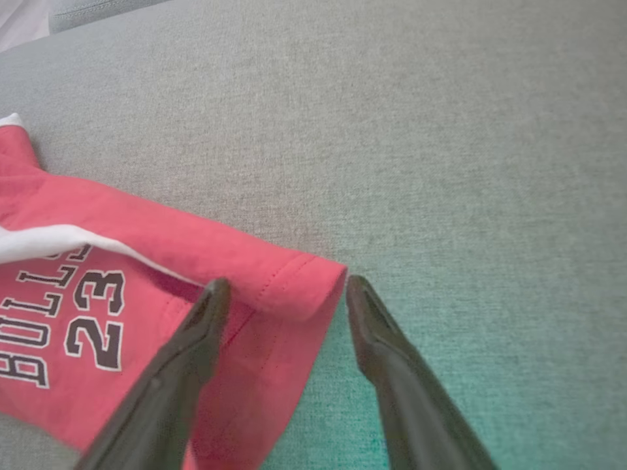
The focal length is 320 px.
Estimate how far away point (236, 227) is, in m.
0.15
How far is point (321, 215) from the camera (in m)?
0.14
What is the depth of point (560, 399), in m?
0.10
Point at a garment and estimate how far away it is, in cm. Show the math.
Position in the image: (36, 273)
Edge pixels: (52, 433), (107, 187)
Apparent span = √((107 - 52)² + (433 - 187)²) = 252 px
Real span ≈ 9.8 cm
Distance = focal length × real span / apparent span = 320 × 9.8 / 252 = 12.4 cm
